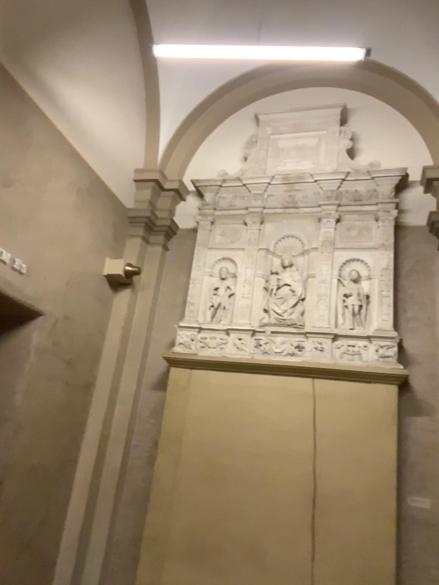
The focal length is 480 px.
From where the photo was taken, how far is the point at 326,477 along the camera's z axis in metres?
4.11

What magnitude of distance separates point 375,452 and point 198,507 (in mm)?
1612

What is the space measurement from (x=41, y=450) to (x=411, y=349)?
3.35 m

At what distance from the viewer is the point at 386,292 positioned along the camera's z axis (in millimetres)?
4672

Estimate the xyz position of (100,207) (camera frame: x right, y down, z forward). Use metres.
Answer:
(-1.21, -0.84, 4.88)

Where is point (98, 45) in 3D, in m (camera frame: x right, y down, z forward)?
(-1.20, -2.42, 4.76)

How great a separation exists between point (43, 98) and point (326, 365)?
3.35 metres

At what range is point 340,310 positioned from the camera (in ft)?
15.3

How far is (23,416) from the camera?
3912mm

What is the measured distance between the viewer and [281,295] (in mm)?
4883

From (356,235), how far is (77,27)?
3.31m

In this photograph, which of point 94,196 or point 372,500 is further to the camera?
point 94,196

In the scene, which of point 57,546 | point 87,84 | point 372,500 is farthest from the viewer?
point 87,84

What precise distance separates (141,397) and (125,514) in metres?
1.09

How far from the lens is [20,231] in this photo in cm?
377

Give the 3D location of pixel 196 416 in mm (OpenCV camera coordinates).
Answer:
(-227, 1192, 4609)

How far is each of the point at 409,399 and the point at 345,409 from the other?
1.85ft

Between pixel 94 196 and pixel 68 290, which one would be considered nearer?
pixel 68 290

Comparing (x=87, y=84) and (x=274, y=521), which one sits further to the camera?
(x=87, y=84)

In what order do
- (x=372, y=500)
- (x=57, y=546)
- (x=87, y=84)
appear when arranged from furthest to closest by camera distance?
(x=87, y=84) > (x=57, y=546) > (x=372, y=500)

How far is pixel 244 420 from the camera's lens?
4.47 m

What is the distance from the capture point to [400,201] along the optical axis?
478 centimetres

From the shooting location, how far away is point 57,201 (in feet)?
13.8
